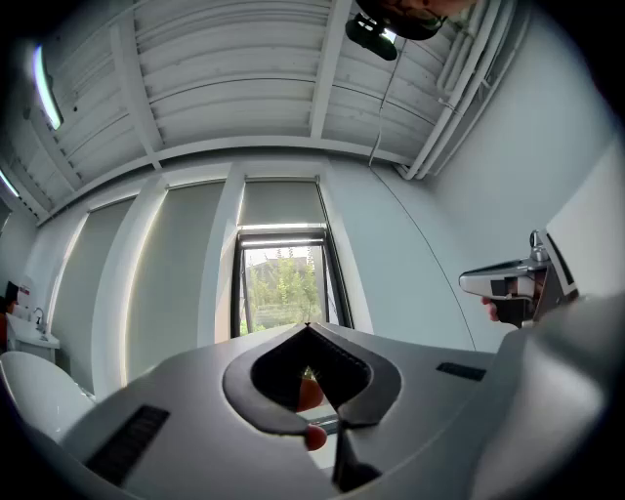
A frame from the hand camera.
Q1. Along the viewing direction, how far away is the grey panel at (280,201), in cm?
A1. Approx. 129.9 centimeters.

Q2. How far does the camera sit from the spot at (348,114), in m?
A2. Approx. 1.186 meters.

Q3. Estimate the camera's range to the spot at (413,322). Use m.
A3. Approx. 0.707 meters.

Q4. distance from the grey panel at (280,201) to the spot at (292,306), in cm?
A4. Approx. 93.2 centimeters.

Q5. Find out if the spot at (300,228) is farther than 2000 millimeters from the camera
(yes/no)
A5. No.

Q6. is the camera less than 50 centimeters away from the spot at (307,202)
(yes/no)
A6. No.

